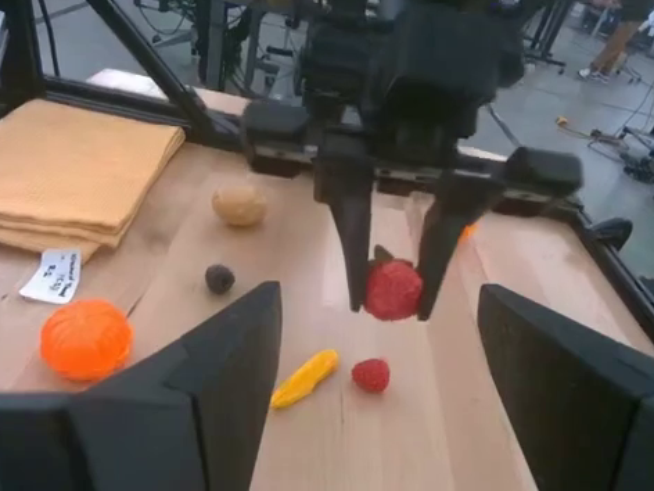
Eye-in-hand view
**If you cut the photo in half but wanted to keep the orange ball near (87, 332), which half would you keep, left or right?**
left

**To give the red strawberry near (370, 373) more sideways clearance from the orange ball, which way should the red strawberry near (370, 373) be slid in the image, right or left?**
right

